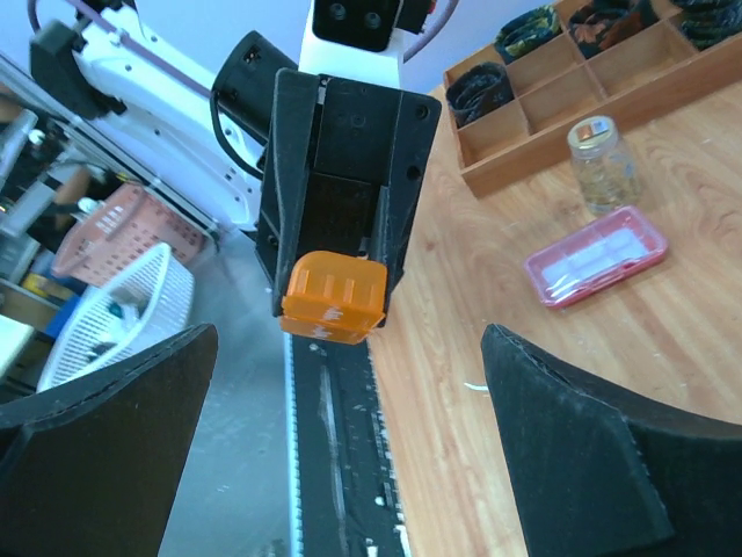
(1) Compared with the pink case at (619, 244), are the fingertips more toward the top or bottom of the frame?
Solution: bottom
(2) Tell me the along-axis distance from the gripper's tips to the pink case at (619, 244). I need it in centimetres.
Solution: 21.4 cm
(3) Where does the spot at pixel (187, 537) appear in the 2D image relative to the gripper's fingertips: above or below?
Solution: below
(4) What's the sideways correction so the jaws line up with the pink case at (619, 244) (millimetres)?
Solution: 243 mm to the right
